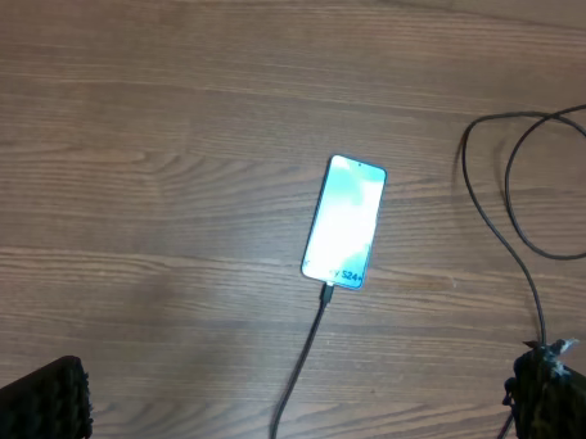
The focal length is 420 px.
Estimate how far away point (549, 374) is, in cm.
8.4
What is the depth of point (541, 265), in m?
0.552
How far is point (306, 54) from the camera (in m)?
0.553
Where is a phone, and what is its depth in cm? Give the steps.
Location: (341, 241)
Endpoints: (329, 283), (362, 161)
Size in pixels = sqrt((362 - 329)**2 + (283 - 161)**2) = 126 px
Real size ~ 15.9 cm
Depth = focal length * real size / size in pixels = 420 * 15.9 / 126 = 53.0 cm
